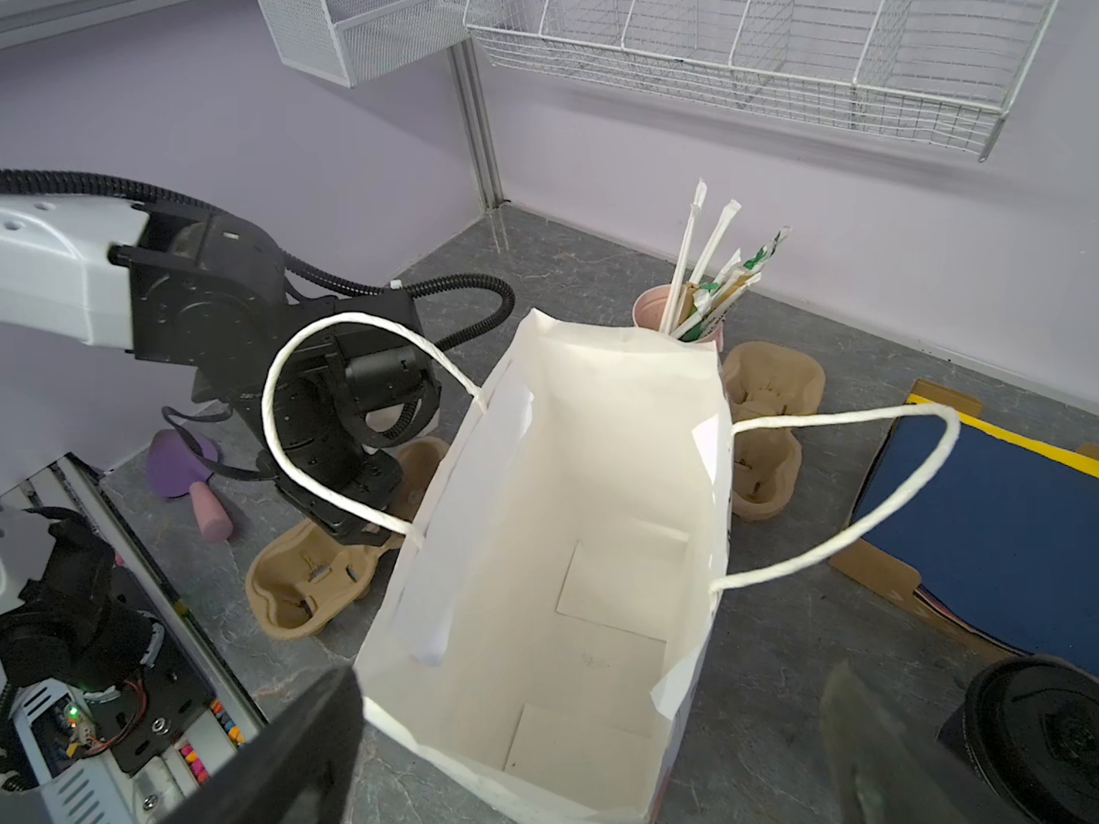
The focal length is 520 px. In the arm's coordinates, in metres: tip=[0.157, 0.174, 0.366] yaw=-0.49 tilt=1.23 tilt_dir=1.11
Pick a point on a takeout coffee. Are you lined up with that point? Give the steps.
Takeout coffee: pixel (1068, 757)
Spot straight below the gripper: (612, 798)
Offset right in the picture ≈ 0.235 m
Offset up in the picture ≈ 0.031 m
Picture right, in the arm's axes = (cos(yaw), sin(yaw)) = (cos(-0.49), sin(-0.49)) = (0.882, -0.471)
Picture up, in the arm's axes = (-sin(yaw), cos(yaw)) = (0.471, 0.882)
Move = offset right * picture right + offset up * picture up = 0.235 * (0.882, -0.471) + 0.031 * (0.471, 0.882) = (0.222, -0.083) m
Target = tip + move = (0.157, 0.174) + (0.222, -0.083) = (0.379, 0.091) m
Length of the move = sqrt(0.222^2 + (-0.083)^2) = 0.237 m
Lined up (within 0.02 m)? 0.237 >= 0.02, so no
